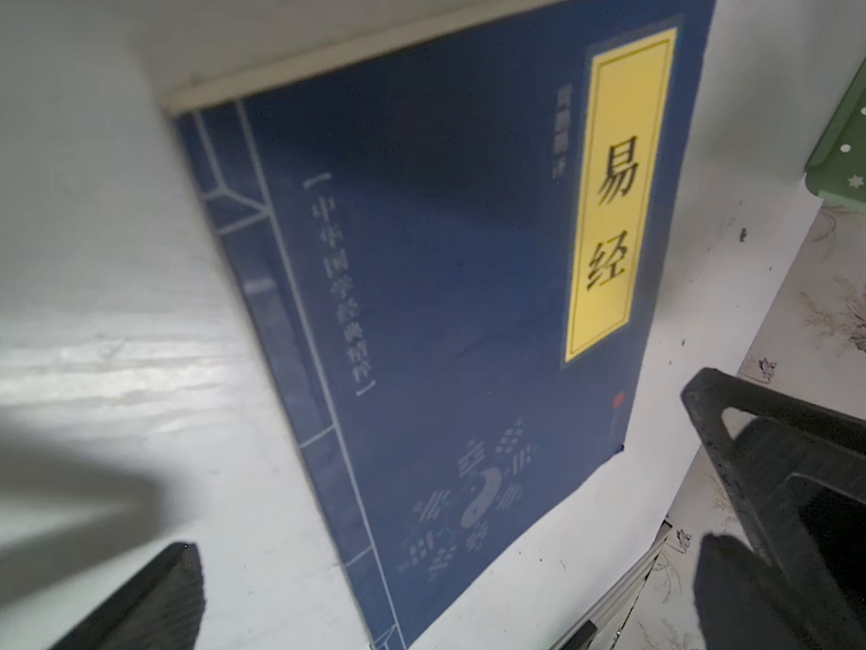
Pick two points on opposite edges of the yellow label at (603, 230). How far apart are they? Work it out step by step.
True span ≈ 9.2 cm
Opposite edges: (583, 351), (635, 41)
Apparent span = √((635 − 583)² + (351 − 41)²) = 314 px
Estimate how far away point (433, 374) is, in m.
0.123
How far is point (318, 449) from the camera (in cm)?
11.0
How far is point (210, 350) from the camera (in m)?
0.091
